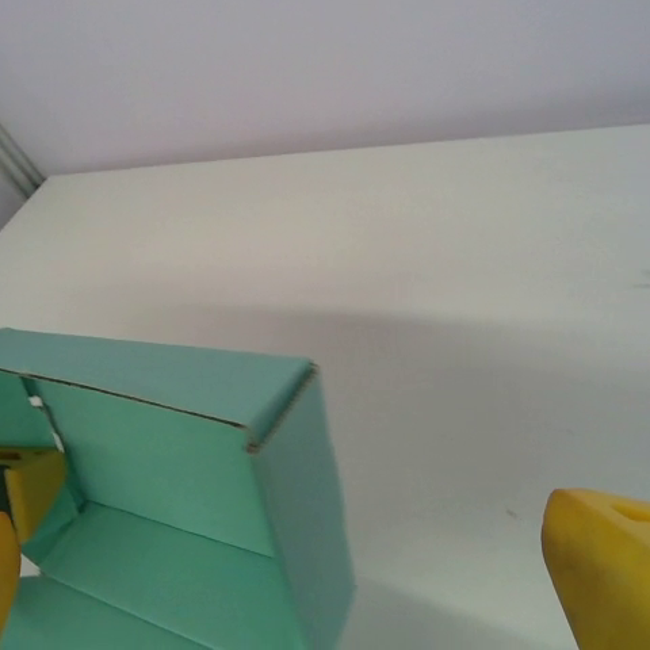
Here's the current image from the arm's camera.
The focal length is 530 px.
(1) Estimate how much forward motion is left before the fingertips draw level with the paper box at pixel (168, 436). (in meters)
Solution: 0.085 m.
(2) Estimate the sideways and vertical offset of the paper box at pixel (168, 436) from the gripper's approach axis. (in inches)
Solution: Left: 1.4 in, down: 1.9 in.
